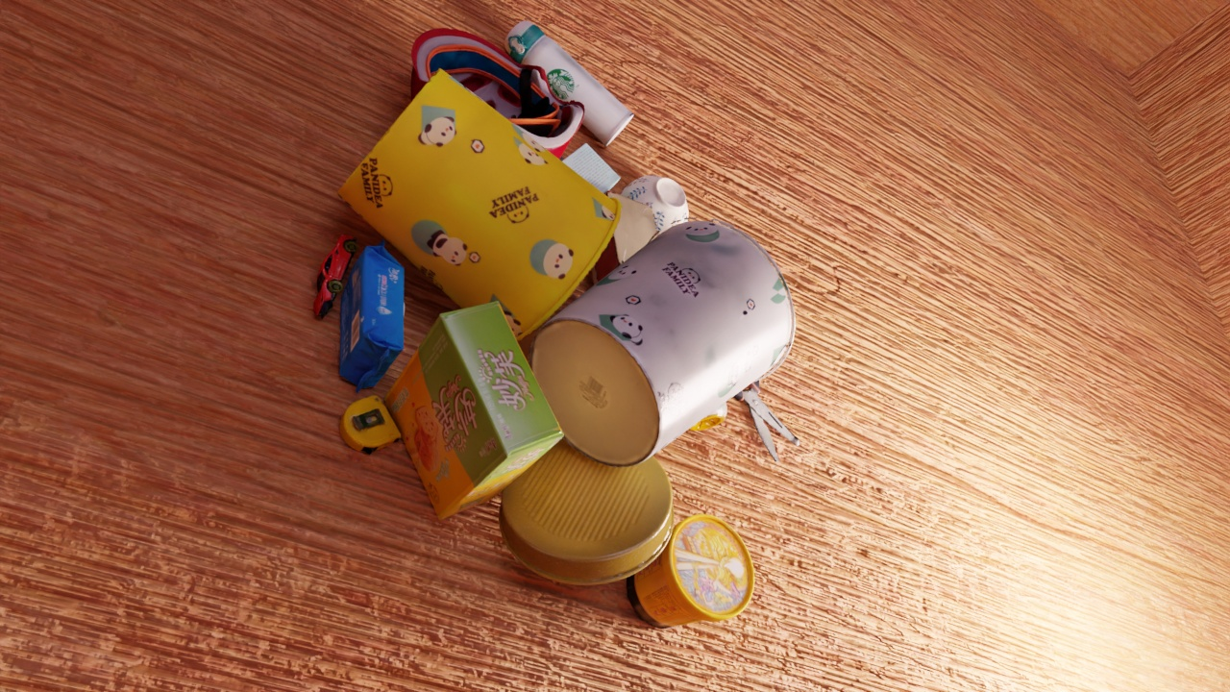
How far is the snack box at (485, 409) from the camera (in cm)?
91.8
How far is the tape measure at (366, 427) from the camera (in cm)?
95.6
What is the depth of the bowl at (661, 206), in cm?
136.2
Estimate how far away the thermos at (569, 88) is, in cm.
137.5
